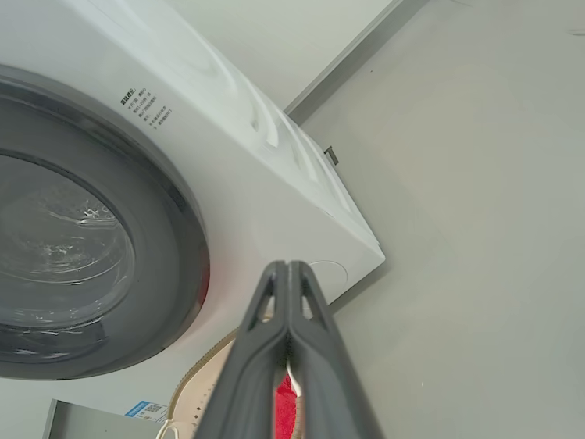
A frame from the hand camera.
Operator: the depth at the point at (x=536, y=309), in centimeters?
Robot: 44.4 cm
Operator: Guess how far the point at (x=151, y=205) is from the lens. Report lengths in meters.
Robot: 0.397 m
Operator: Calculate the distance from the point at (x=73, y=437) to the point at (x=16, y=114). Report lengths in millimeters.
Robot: 1194 mm
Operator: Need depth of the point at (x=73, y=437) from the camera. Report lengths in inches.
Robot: 44.1 in
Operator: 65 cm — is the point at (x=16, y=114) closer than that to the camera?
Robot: yes
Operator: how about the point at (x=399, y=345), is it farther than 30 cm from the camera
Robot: yes
